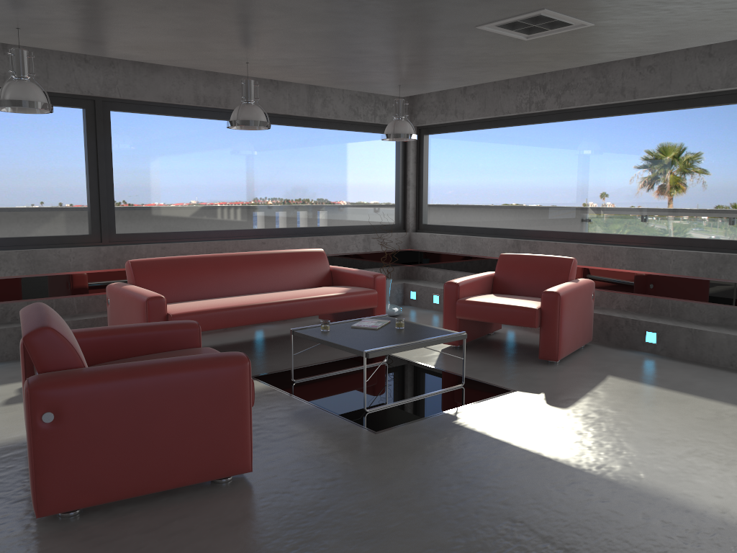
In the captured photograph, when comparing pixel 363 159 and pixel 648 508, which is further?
pixel 363 159

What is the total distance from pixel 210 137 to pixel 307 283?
201 centimetres

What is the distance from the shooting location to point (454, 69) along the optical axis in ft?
19.3

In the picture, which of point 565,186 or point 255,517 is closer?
point 255,517

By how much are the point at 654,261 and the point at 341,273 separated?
3262 mm

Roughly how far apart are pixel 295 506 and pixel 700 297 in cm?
474

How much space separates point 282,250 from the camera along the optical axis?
276 inches

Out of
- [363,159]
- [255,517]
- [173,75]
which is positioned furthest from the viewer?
[363,159]

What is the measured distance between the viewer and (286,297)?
6.06 metres

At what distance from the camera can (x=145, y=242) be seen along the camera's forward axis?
269 inches

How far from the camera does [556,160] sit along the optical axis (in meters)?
7.43

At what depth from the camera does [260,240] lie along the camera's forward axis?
764cm

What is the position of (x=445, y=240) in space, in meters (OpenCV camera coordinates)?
(1.05, -0.49, 8.63)

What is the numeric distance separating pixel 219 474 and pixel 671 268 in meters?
4.95

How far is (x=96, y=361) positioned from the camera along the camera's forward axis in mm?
3846

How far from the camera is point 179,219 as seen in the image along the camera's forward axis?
7.13 metres

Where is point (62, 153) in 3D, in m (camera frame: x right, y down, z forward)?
(-3.02, -1.22, 6.30)

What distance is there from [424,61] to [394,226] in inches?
148

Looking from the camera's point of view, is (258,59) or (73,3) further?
(258,59)

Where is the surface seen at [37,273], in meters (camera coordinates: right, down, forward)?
(-3.18, -0.03, 6.13)

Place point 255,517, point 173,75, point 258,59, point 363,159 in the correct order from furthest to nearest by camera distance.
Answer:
point 363,159
point 173,75
point 258,59
point 255,517

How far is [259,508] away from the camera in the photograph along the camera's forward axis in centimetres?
305

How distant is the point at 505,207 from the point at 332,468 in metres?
5.30
